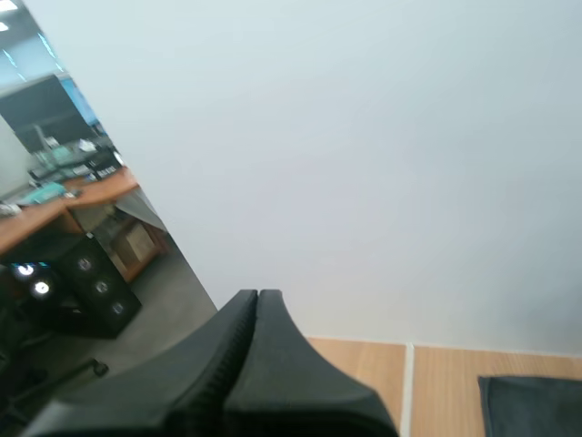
Which of these two is further from the camera: pixel 472,233, pixel 76,358? Use a full sentence.
Comparing pixel 76,358 and pixel 472,233, the more distant object is pixel 76,358.
Given pixel 282,66 and pixel 563,237, return the one closer to the camera. Use a full sentence.
Comparing pixel 282,66 with pixel 563,237, the nearer to the camera is pixel 282,66.
Which one is farther, camera-wise: pixel 456,390 or pixel 461,87? Use a full sentence.
Of pixel 456,390 and pixel 461,87, the one farther from the camera is pixel 456,390.
How far away from the viewer does pixel 536,316 sit? Round it. Use a full sentence.
Pixel 536,316 sits 43 centimetres from the camera.
Any idea how far pixel 76,358 is from pixel 536,316? Round it. Use a full sentence.
The Euclidean distance from pixel 76,358 to pixel 536,316 measures 198 centimetres.
